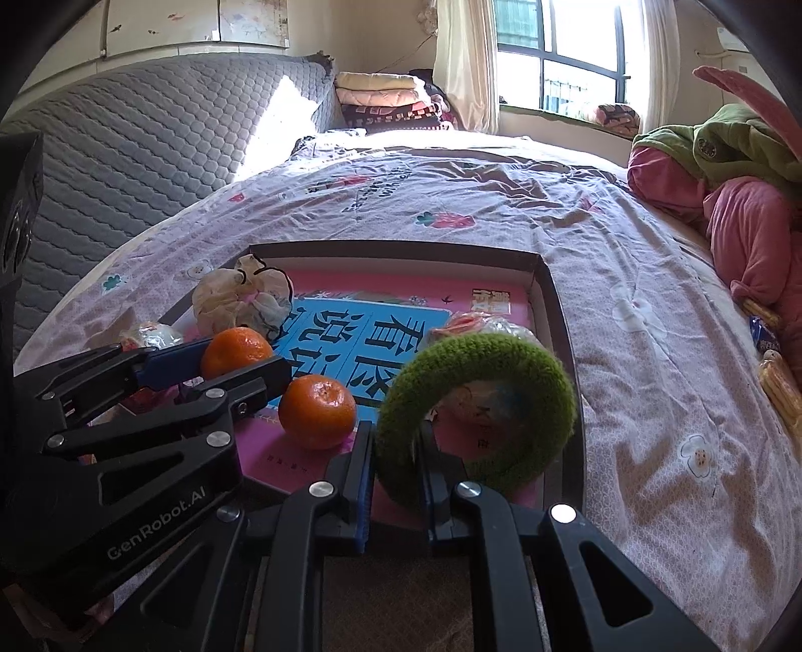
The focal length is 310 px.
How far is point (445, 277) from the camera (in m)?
0.261
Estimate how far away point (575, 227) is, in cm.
35.0
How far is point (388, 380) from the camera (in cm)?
18.0
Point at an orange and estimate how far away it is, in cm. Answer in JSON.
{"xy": [316, 408], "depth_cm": 13.3}
